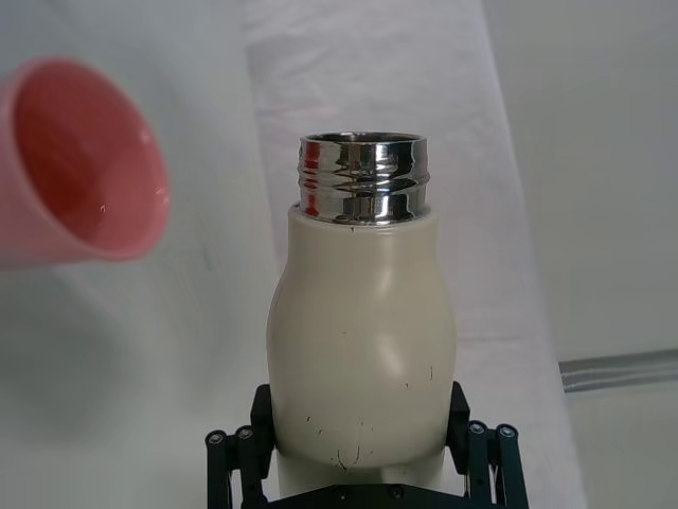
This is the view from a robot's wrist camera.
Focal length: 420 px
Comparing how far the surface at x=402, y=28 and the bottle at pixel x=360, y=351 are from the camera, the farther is the surface at x=402, y=28.
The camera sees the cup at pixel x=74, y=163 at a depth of 16.8 centimeters.
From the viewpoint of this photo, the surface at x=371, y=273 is 12.5 centimeters away.
